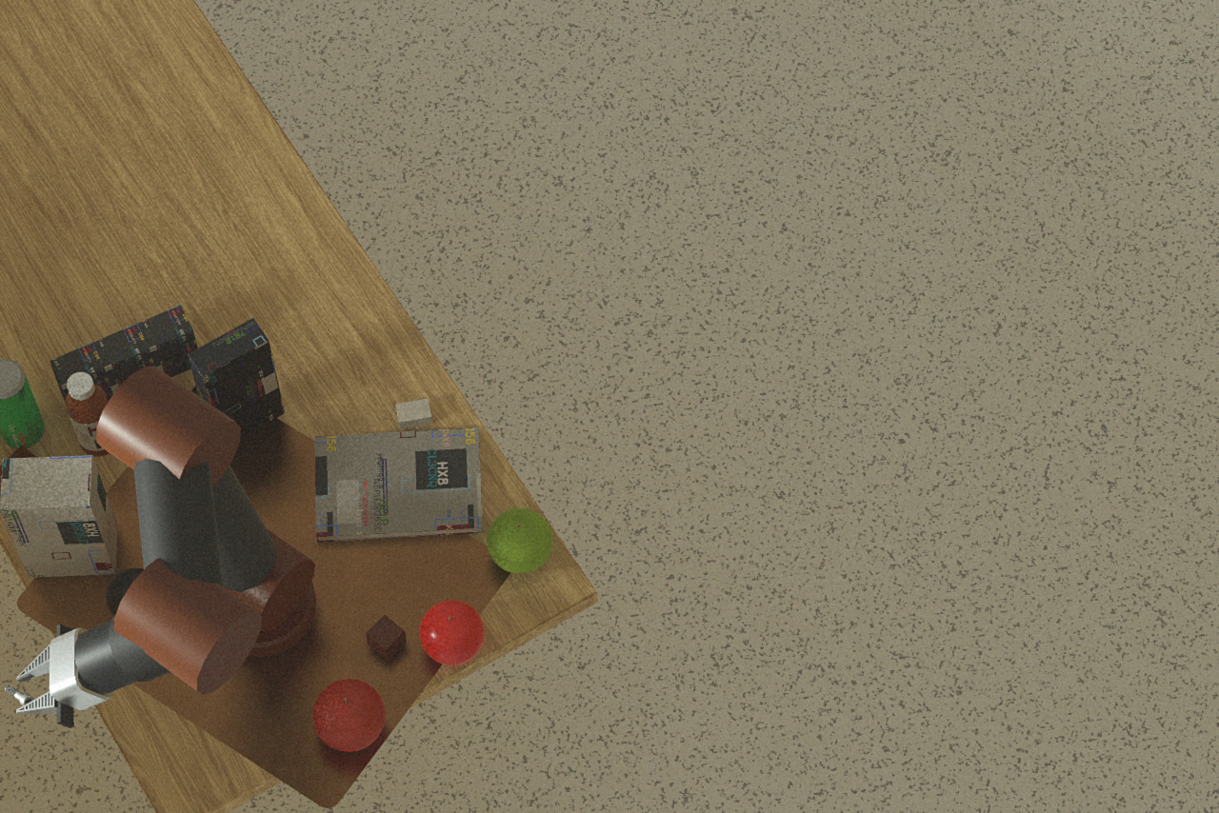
**Is it more than 2 metres from the camera to the cube @ x=386, y=637?**
Yep.

**distance from camera to the block @ x=413, y=413? (Unit: m) Just the number.**
3.42

**How far into the scene is the box @ x=131, y=352, counting from the camera? (Unit: m) Just the number.**
3.38

**Tell me how far into the scene the spot at x=97, y=695 sits, measured from the camera. (Unit: m) Just the number.**
2.82

**What's the straight distance from the box @ x=131, y=352 over to the cube @ x=386, y=637? (Unit: m) Just the number.**
0.47

**The spot at x=70, y=103 — depth? (Unit: m) Just the number.**
3.65

**Along the viewing direction, how far away is the spot at x=364, y=700? (Unit: m) Just the number.**
3.19

**How far back from the lens is the spot at x=797, y=778? (Unit: m) Just the number.**
3.88

